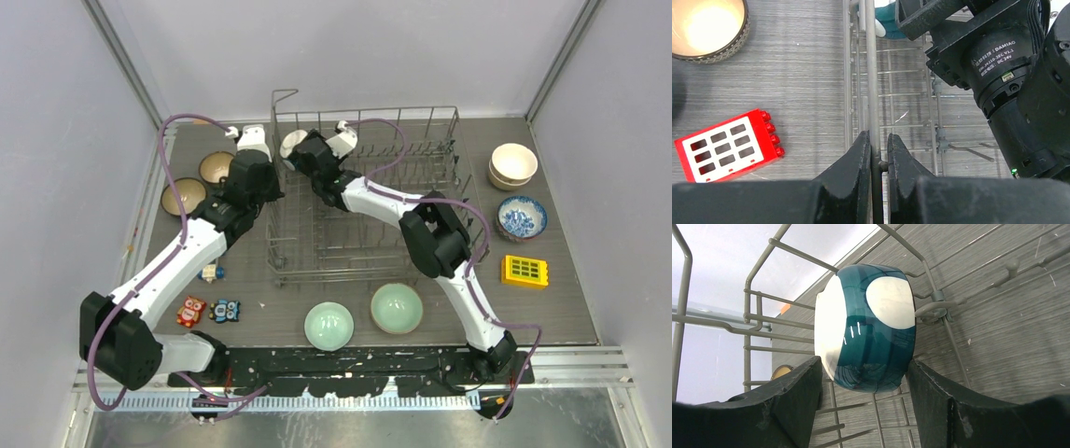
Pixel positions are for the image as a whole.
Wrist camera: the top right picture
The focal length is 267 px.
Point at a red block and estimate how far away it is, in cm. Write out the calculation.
Position in the image: (726, 154)
Edge pixels: (719, 124), (738, 174)
Size in pixels = √((738 - 719)² + (174 - 124)²) = 53 px
True size ≈ 6.2 cm
Depth = focal length × true size / size in pixels = 267 × 6.2 / 53 = 31.2 cm
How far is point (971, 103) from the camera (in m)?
0.39
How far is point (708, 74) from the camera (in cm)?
34.3
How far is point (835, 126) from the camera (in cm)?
35.3
